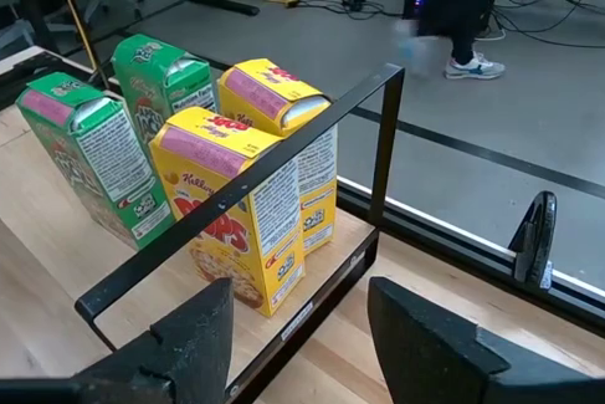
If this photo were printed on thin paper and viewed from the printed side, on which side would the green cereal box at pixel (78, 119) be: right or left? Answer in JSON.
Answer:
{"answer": "left"}
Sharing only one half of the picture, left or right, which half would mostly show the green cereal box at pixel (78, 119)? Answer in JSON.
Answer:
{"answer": "left"}
